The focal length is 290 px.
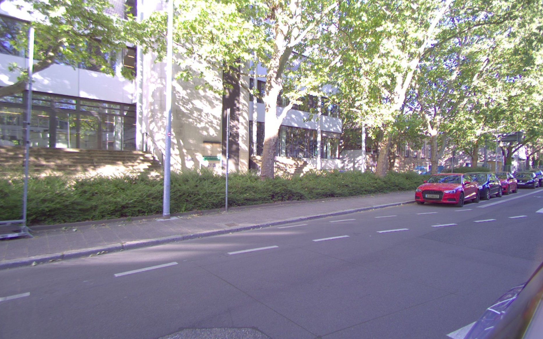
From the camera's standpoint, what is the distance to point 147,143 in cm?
1678

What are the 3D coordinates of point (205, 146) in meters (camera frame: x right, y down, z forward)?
(-4.11, -1.40, 17.72)

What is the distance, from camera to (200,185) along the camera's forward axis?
31.4ft

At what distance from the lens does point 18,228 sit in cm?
562

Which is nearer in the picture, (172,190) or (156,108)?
(172,190)

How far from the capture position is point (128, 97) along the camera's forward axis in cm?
1920

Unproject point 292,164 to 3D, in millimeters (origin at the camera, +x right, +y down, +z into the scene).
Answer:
(1572, -360, 21893)

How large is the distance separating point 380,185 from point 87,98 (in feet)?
60.6

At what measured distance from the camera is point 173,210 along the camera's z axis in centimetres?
832

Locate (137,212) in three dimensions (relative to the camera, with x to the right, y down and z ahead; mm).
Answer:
(-3626, 1125, 7738)

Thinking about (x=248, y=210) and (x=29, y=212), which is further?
(x=248, y=210)

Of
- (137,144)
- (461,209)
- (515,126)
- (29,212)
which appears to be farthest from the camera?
(515,126)

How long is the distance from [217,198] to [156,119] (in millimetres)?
9346

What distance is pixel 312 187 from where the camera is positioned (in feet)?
41.9

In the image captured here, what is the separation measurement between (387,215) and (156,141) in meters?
12.8

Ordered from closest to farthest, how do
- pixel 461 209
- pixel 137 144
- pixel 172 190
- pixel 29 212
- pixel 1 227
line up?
pixel 1 227 < pixel 29 212 < pixel 172 190 < pixel 461 209 < pixel 137 144

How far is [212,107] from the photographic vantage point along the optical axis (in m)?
18.0

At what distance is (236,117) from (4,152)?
1185 cm

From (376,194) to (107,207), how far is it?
12751 millimetres

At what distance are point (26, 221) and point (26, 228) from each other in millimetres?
488

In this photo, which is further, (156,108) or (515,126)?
(515,126)

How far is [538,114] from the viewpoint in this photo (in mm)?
28814

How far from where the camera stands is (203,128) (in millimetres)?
17613
